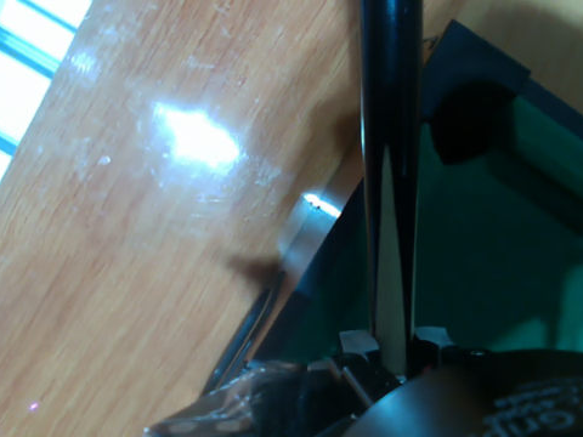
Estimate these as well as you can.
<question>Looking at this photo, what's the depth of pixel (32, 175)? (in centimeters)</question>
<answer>About 28.8 cm</answer>
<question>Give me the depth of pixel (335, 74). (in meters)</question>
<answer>About 0.290 m</answer>
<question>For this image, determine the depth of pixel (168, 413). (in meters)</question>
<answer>About 0.311 m</answer>
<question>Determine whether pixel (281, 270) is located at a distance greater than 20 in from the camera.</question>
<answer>No</answer>
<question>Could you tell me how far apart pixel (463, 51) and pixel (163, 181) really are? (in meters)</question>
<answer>About 0.162 m</answer>
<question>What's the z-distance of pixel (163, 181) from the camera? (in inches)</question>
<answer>About 11.5 in</answer>
